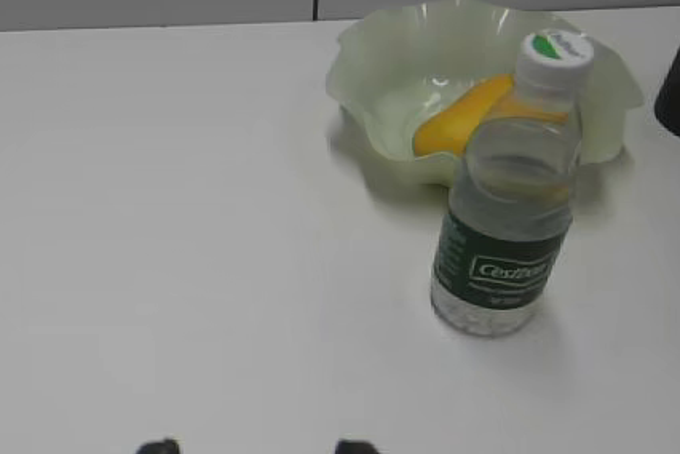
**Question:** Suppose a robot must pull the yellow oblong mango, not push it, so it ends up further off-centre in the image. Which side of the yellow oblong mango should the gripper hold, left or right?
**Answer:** Right.

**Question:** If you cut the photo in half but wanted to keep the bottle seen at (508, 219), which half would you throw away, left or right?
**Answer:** Left.

